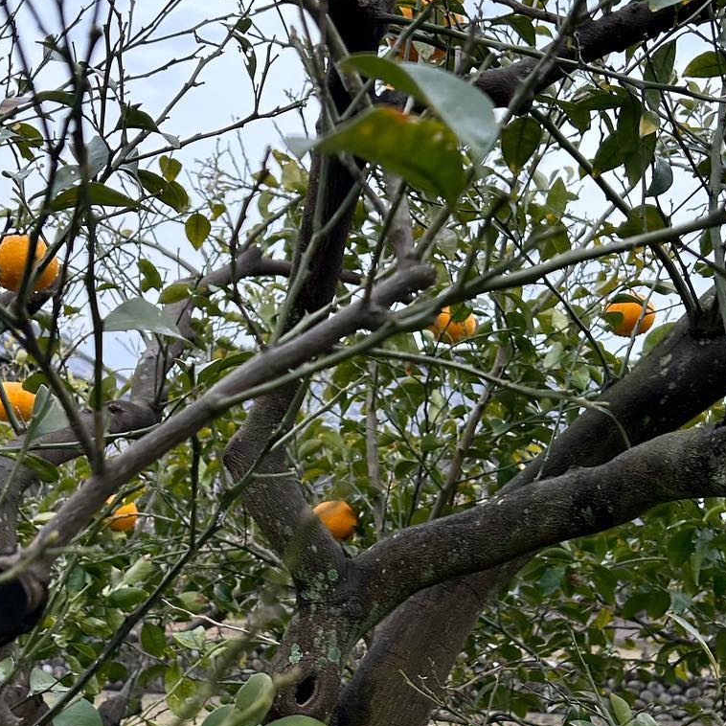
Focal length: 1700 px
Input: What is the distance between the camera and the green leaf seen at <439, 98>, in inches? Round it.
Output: 30 in
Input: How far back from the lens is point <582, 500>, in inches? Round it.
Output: 65 in
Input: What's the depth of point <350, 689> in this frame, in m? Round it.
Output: 1.92 m
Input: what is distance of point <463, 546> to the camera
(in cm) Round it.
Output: 173 cm
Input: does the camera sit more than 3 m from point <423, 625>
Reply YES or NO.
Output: NO
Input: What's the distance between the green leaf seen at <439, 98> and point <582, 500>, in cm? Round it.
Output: 92 cm
